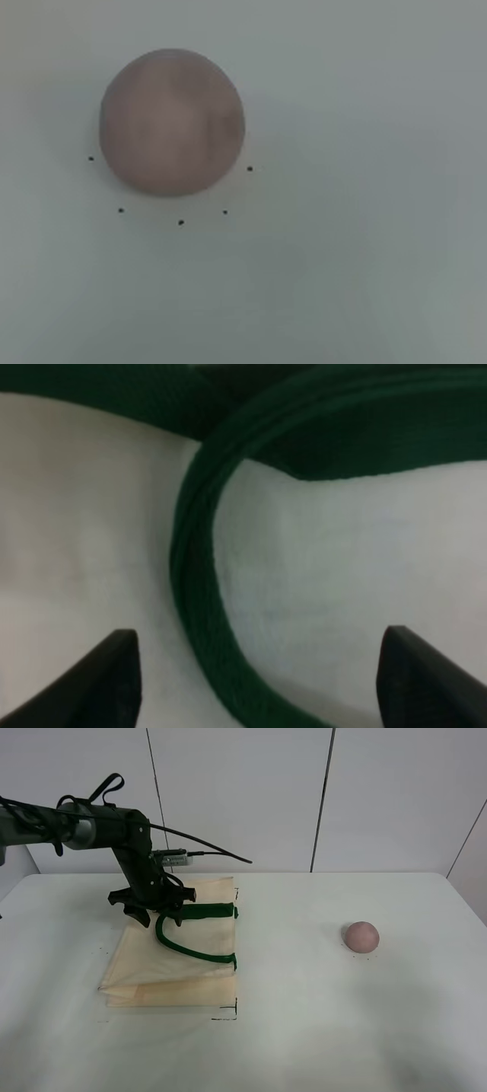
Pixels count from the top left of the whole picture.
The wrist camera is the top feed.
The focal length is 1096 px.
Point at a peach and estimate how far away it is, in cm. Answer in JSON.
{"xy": [170, 119], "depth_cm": 47.7}
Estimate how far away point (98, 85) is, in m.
0.563
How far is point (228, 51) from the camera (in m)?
0.583
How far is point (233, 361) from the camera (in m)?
0.447
